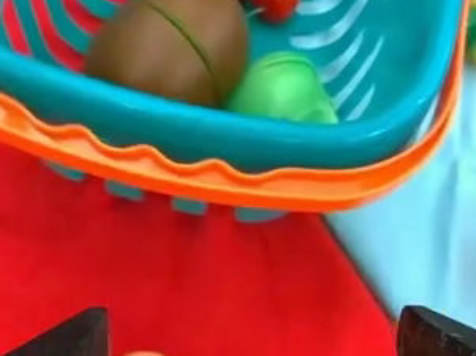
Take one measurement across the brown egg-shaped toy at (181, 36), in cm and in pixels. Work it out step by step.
True span ≈ 5.1 cm
Edges: (112, 17), (247, 54)
Span in pixels = √((247 - 112)² + (54 - 17)²) = 140 px
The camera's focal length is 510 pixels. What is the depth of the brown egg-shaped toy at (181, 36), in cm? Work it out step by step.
Distance = focal length · true span / span in pixels = 510 · 5.1 / 140 = 18.6 cm
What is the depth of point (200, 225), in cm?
21.5
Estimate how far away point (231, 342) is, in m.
0.197
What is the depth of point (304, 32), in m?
0.268
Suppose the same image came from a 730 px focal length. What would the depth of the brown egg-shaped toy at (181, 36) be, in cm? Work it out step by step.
Distance = focal length · true span / span in pixels = 730 · 5.1 / 140 = 26.6 cm
